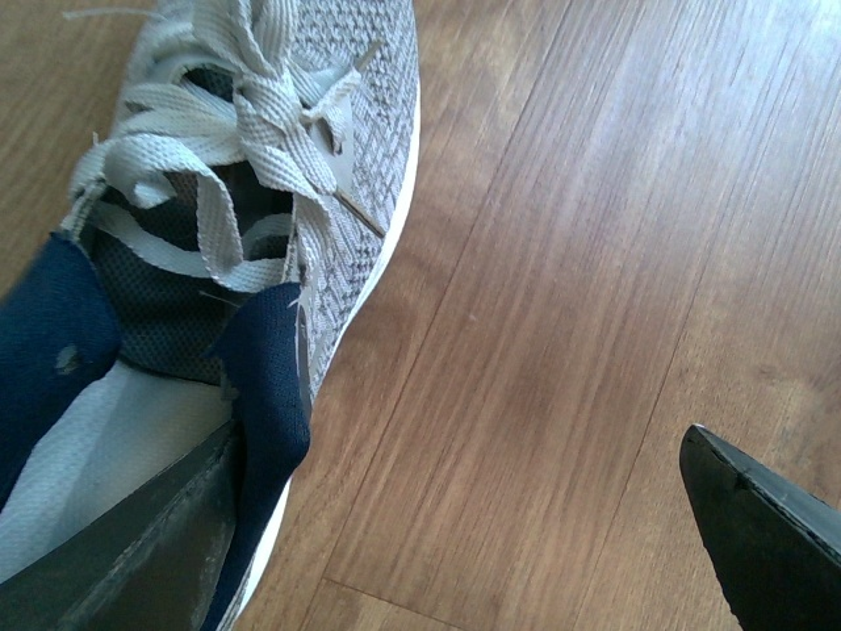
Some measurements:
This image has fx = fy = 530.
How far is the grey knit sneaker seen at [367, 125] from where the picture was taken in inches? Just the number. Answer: 5.6
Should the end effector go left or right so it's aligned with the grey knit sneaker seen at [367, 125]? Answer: left
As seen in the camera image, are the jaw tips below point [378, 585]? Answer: no
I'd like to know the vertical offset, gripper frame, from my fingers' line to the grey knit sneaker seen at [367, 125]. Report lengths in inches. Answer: up 1.8
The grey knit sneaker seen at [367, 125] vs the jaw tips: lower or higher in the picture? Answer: higher
